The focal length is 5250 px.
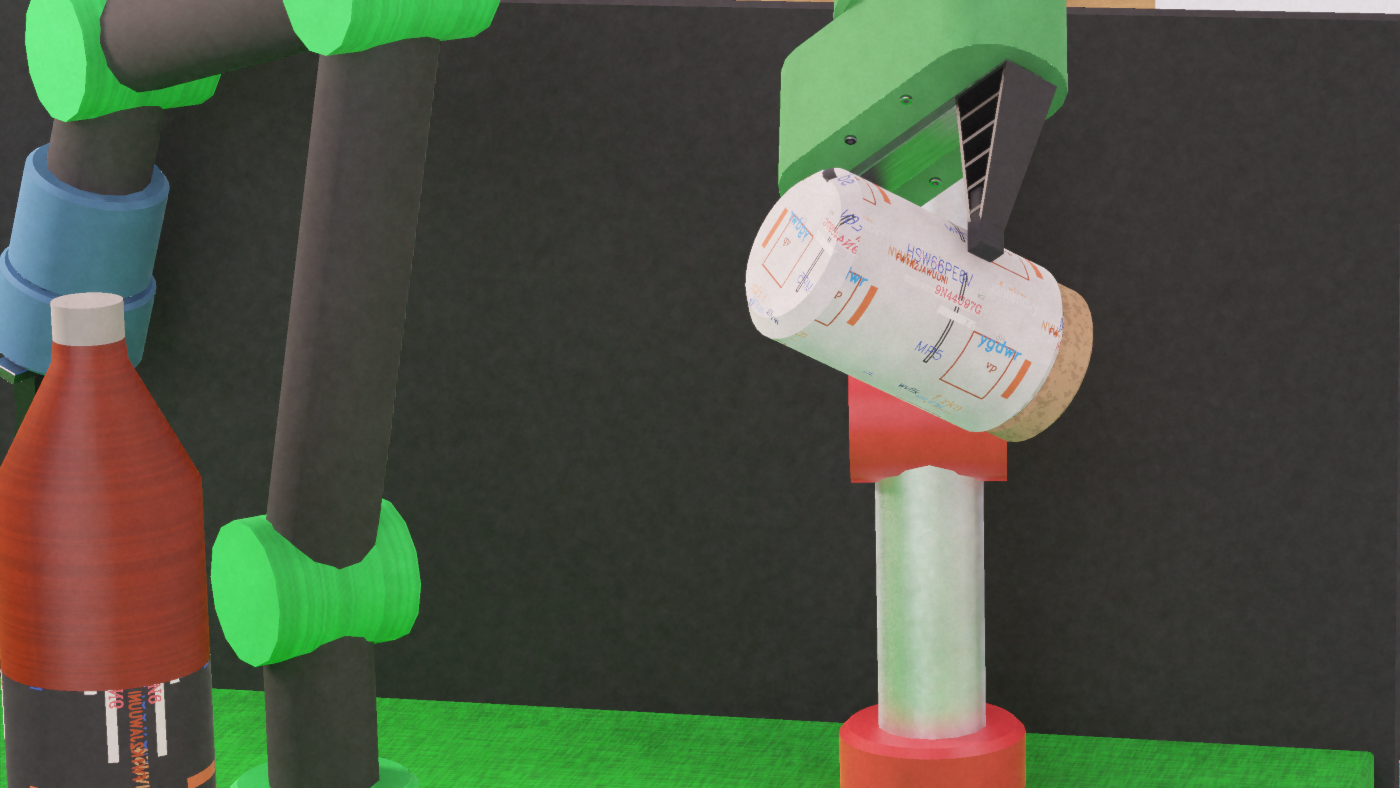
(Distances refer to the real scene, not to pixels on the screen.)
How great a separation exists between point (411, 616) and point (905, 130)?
0.47 meters

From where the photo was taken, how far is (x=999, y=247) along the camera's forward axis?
198.7 centimetres

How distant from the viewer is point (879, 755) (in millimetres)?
2471

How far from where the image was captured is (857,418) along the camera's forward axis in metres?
2.44

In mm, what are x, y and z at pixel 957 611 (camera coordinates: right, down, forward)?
(121, 102, 2467)

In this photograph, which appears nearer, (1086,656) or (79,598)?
(79,598)

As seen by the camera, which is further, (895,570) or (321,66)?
(895,570)

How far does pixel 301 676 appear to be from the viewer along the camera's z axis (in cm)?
240.2

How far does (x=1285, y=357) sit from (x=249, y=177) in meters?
0.53

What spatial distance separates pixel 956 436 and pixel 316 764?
332mm

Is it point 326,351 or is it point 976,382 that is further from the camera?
point 326,351

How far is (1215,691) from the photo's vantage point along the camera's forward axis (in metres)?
2.57

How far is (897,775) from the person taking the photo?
246.8cm

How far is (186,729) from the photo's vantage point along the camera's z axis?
86.49 inches

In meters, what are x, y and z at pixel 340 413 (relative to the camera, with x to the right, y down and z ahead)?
(-0.161, 0.009, 2.346)

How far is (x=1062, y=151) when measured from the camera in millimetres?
2525

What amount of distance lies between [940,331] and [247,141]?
2.402 feet
